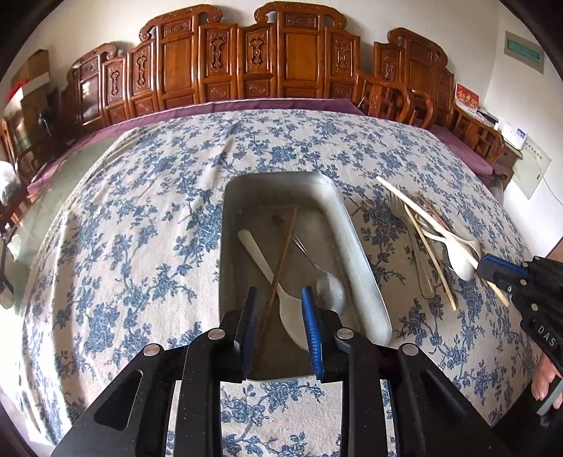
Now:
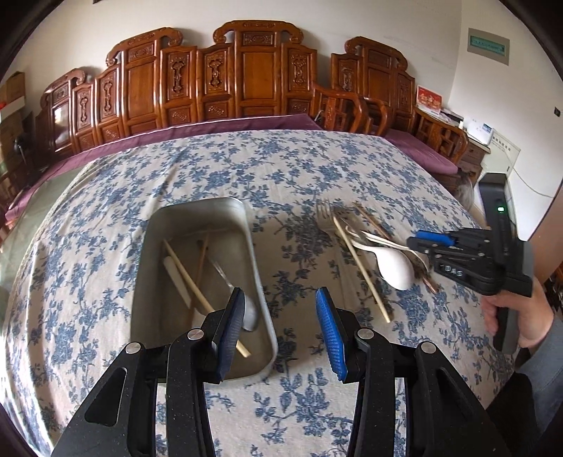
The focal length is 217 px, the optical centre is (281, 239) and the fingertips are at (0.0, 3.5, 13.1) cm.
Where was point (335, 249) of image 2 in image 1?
[410, 236]
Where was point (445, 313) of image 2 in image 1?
[493, 306]
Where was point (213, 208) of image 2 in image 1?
[293, 182]
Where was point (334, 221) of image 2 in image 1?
[405, 208]
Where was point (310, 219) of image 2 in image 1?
[382, 204]
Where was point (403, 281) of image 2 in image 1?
[466, 273]
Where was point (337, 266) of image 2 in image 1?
[413, 253]
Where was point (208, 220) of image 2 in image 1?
[284, 194]
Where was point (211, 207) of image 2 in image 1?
[291, 180]
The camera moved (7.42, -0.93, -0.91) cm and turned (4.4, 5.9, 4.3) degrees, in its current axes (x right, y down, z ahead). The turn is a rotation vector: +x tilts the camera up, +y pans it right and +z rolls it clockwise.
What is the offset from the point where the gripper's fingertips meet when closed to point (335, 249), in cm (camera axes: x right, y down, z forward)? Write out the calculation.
Match in image 1: (410, 236)
Lens distortion: too large to triangulate
Depth ≈ 28.9 cm
Right of the camera ≈ 7.5 cm
Down from the camera ≈ 1.4 cm
From the fingertips = (right, down, depth) - fingertips = (7.5, 1.4, 28.9) - (0.0, 3.5, 13.1) = (7.5, -2.1, 15.8) cm
Between the fingers? no
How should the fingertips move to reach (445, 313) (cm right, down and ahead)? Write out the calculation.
Match in image 1: (493, 306)
Lens distortion: too large to triangulate
Depth ≈ 22.0 cm
Right of the camera ≈ 22.4 cm
Down from the camera ≈ 10.1 cm
From the fingertips = (right, down, depth) - fingertips = (22.4, 10.1, 22.0) - (0.0, 3.5, 13.1) = (22.4, 6.6, 8.9) cm
Between the fingers? no
